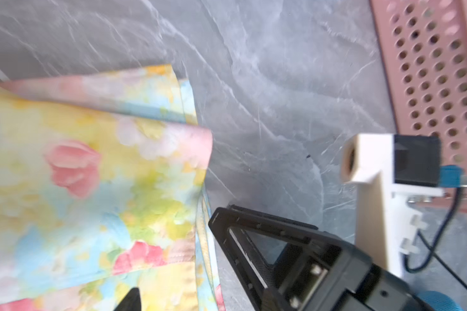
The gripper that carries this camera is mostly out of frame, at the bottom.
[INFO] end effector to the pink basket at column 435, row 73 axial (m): 0.218
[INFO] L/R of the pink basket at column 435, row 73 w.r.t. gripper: right
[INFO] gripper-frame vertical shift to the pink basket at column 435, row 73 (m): 0.078 up
